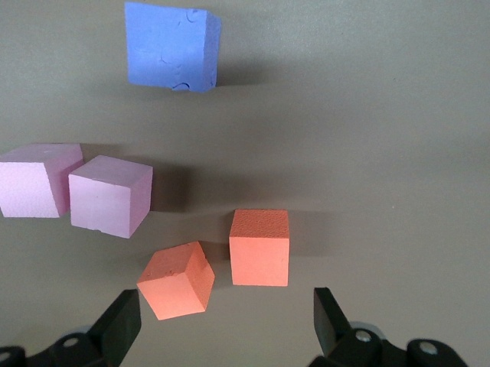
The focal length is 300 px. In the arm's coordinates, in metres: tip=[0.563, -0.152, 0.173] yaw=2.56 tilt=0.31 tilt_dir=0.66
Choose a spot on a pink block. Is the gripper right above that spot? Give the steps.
Pink block: pixel (34, 170)
Spot straight below the gripper: (251, 175)
Gap right in the picture: about -0.199 m
Gap up in the picture: about 0.024 m
Picture right, in the arm's axes = (cos(yaw), sin(yaw)) = (cos(2.56), sin(2.56)) = (-0.836, 0.549)
Picture up, in the arm's axes = (-sin(yaw), cos(yaw)) = (-0.549, -0.836)
Move = gap right * picture right + gap up * picture up = -0.199 * (-0.836, 0.549) + 0.024 * (-0.549, -0.836) = (0.153, -0.129) m
New position = tip + move = (0.563, -0.152) + (0.153, -0.129) = (0.716, -0.281) m
Distance to move = sqrt(0.153^2 + (-0.129)^2) = 0.200 m
Lined up (within 0.02 m)? 0.200 >= 0.02, so no
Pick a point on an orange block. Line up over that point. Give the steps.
Orange block: pixel (176, 282)
Spot straight below the gripper: (251, 175)
Gap right in the picture: about -0.078 m
Gap up in the picture: about -0.106 m
Picture right, in the arm's axes = (cos(yaw), sin(yaw)) = (cos(2.56), sin(2.56)) = (-0.836, 0.549)
Picture up, in the arm's axes = (-sin(yaw), cos(yaw)) = (-0.549, -0.836)
Move = gap right * picture right + gap up * picture up = -0.078 * (-0.836, 0.549) + (-0.106) * (-0.549, -0.836) = (0.123, 0.046) m
New position = tip + move = (0.563, -0.152) + (0.123, 0.046) = (0.686, -0.106) m
Distance to move = sqrt(0.123^2 + 0.046^2) = 0.131 m
Lined up already (within 0.02 m)? 0.131 >= 0.02, so no
